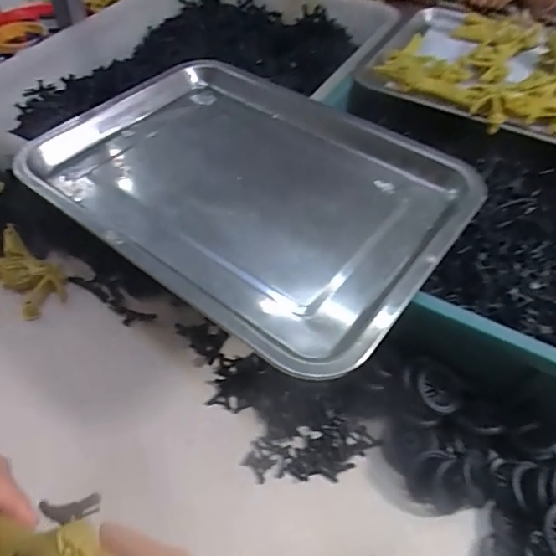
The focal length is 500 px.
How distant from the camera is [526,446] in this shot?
0.369 metres

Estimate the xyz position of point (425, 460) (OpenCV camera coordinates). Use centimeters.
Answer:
(10.6, 13.1, 36.8)

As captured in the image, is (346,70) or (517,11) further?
(517,11)

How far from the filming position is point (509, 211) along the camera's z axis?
0.505m

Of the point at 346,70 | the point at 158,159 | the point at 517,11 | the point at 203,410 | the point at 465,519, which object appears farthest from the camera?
the point at 517,11

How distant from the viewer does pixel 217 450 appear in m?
0.392

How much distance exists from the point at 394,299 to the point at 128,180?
0.258 meters

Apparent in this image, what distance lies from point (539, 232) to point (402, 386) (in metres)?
0.218

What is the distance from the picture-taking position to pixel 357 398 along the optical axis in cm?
40.4

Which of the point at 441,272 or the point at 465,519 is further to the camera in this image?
the point at 441,272

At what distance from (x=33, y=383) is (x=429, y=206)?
0.378m

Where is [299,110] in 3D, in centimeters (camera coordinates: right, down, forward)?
(2.2, -17.2, 50.2)

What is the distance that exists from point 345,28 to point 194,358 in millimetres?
543

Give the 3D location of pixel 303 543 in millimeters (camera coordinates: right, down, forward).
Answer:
(17, 182, 350)

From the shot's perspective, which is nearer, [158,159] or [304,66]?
[158,159]

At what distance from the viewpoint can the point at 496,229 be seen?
1.632ft

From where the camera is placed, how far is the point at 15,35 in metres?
0.747

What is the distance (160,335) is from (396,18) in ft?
1.737

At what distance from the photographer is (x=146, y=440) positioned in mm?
401

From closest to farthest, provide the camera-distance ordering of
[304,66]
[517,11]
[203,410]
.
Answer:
[203,410]
[304,66]
[517,11]

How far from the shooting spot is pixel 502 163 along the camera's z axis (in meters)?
0.521

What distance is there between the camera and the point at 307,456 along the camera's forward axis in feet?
1.268

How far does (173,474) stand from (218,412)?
0.057 metres
